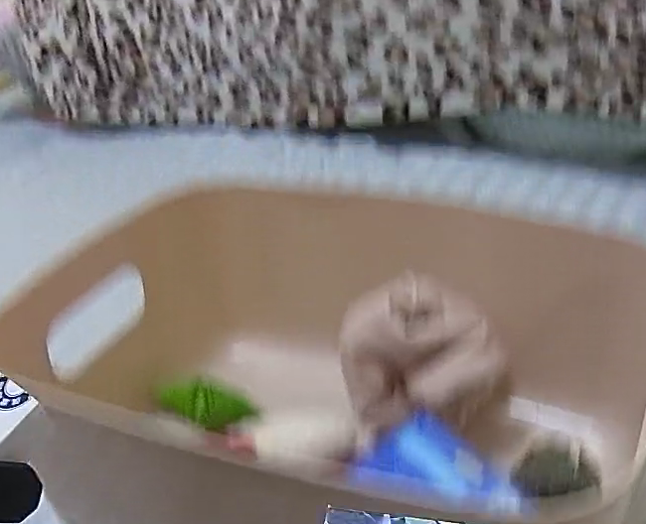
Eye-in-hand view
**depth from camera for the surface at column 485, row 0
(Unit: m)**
0.638

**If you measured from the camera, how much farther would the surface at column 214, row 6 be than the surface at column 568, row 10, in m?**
0.211

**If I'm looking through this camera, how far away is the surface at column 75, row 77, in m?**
0.926

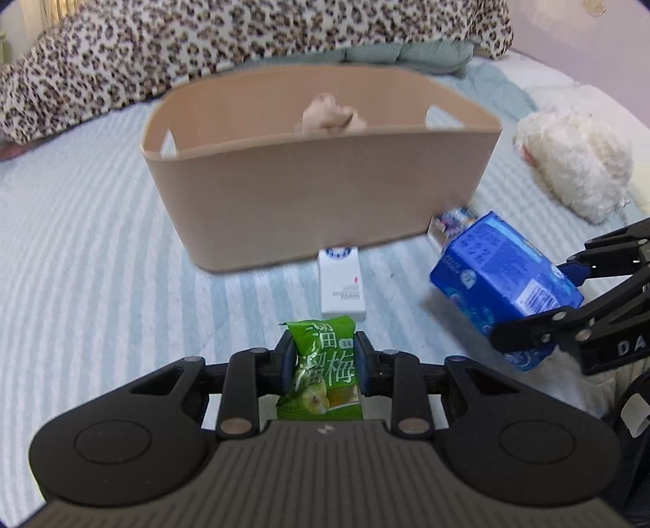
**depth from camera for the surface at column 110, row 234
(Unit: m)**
0.260

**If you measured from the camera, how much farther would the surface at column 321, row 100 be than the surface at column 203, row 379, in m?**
0.202

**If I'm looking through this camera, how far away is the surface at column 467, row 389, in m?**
0.072

